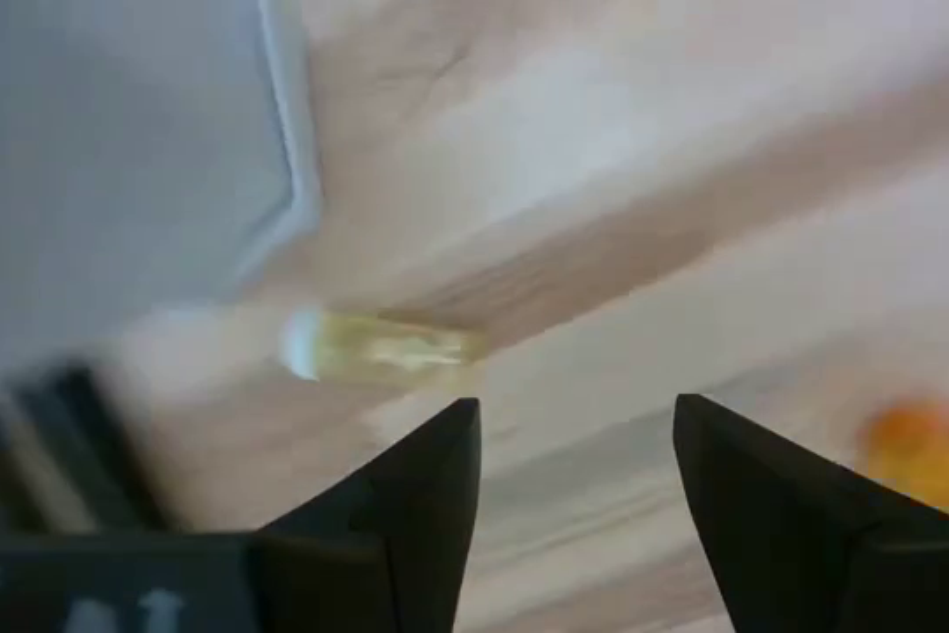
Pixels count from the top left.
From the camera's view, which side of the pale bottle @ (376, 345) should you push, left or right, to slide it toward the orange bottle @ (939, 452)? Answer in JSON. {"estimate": "left"}
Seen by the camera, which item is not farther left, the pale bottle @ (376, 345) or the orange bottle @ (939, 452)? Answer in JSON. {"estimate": "the orange bottle"}
